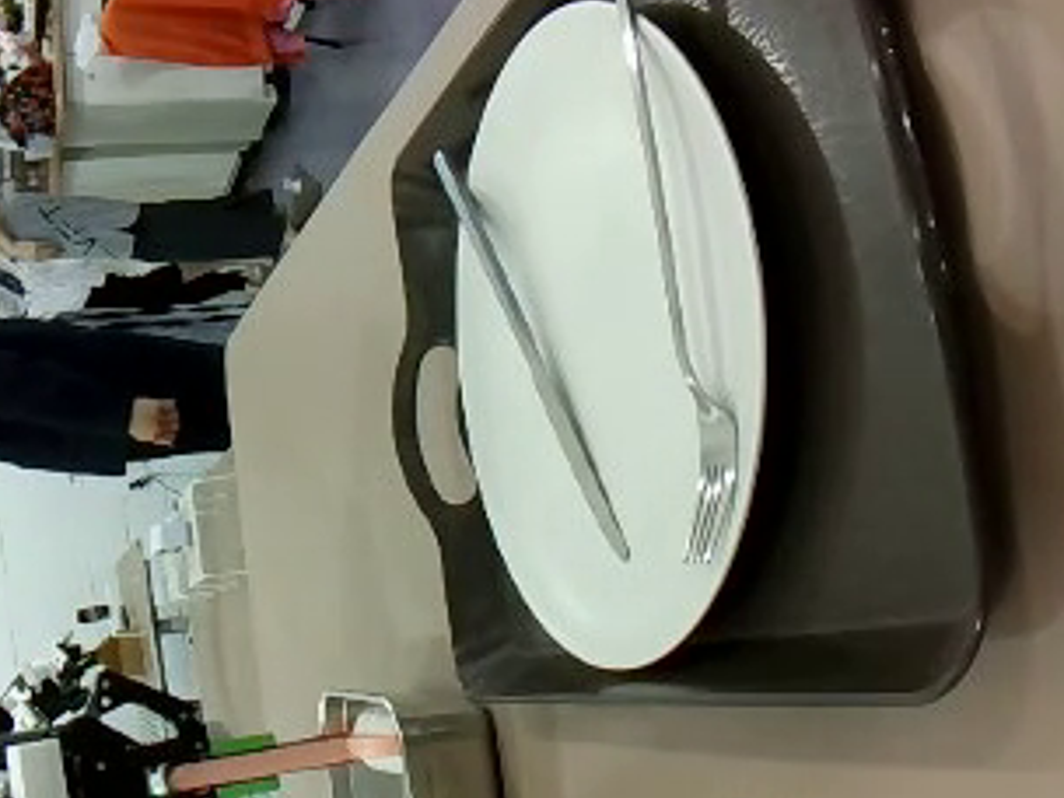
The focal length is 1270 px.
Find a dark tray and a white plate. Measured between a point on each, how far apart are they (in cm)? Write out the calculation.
Dark tray: at (852, 596), depth ≈ 37.6 cm
White plate: at (558, 173), depth ≈ 51.1 cm
Offset across the image ≈ 18.3 cm
Depth offset = 51.1 − 37.6 = 13.5 cm
Total distance = √(offset across the image² + depth offset²) = √(18.3² + 13.5²) = 22.7 cm
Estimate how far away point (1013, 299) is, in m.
0.300
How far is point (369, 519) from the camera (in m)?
0.881
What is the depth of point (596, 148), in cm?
47.5
